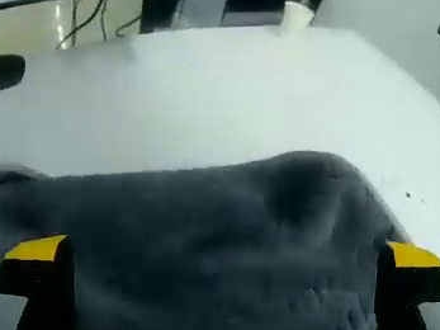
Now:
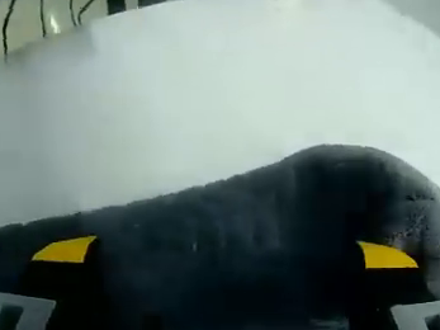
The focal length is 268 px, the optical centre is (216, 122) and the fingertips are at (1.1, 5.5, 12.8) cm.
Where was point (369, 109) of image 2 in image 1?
[339, 133]
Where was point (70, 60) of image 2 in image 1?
[114, 64]
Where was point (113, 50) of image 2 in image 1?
[150, 62]
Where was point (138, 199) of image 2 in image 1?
[166, 170]
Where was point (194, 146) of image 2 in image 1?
[207, 141]
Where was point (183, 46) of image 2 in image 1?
[205, 69]
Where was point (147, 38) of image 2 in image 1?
[178, 56]
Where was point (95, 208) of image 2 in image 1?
[137, 172]
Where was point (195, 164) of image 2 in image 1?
[205, 154]
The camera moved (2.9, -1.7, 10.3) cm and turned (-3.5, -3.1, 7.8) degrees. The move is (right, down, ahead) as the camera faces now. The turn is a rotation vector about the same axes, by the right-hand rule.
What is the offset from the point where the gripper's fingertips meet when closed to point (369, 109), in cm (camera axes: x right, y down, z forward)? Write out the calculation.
Match in image 1: (339, 133)
Lens distortion: too large to triangulate
Estimated depth ≈ 26.9 cm
Right of the camera ≈ 17.3 cm
Down from the camera ≈ -1.5 cm
Offset = (right, down, depth) - fingertips = (17.3, -1.5, 26.9) - (1.1, 5.5, 12.8) = (16.2, -7.0, 14.1) cm
Would the fingertips close on that exact spot? no
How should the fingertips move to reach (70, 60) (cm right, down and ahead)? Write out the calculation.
Match in image 1: (114, 64)
Lens distortion: too large to triangulate
Estimated depth ≈ 27.2 cm
Right of the camera ≈ -17.0 cm
Down from the camera ≈ -7.3 cm
Offset = (right, down, depth) - fingertips = (-17.0, -7.3, 27.2) - (1.1, 5.5, 12.8) = (-18.1, -12.8, 14.4) cm
Would the fingertips close on that exact spot? no
